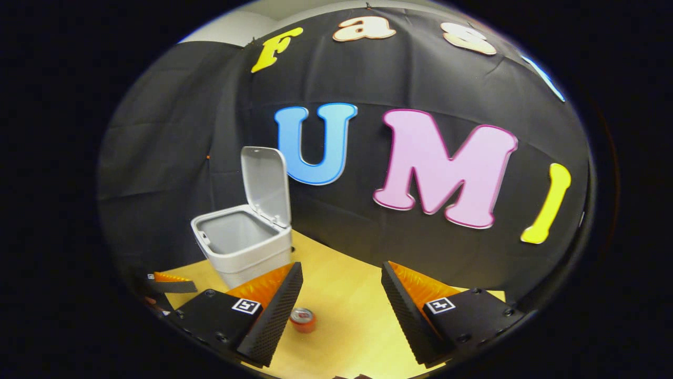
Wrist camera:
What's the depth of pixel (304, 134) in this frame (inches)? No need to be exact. It's roughly 22 inches from the lens.
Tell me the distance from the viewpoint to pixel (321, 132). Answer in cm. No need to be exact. 51 centimeters.
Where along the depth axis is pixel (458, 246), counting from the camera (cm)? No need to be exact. Pixel (458, 246) sits about 38 centimeters away.
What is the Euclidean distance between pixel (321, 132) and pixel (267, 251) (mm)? I'd say 426 millimeters.
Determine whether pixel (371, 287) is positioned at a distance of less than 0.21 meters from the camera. no
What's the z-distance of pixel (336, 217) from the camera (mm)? It's about 599 millimeters away.
